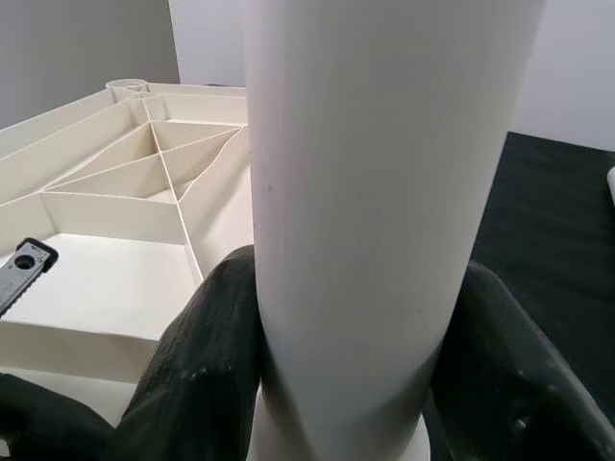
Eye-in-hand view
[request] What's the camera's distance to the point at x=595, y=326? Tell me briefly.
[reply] 0.230m or so.
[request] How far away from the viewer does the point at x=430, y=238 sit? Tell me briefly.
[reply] Close to 0.053m.
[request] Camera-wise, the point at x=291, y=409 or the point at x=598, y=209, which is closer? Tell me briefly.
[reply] The point at x=291, y=409.
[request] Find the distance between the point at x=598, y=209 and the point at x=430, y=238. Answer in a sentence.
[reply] The distance is about 0.415m.
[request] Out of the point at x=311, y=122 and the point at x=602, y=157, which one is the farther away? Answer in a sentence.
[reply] The point at x=602, y=157 is the farther one.
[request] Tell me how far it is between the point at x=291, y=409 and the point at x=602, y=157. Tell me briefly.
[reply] ~0.523m
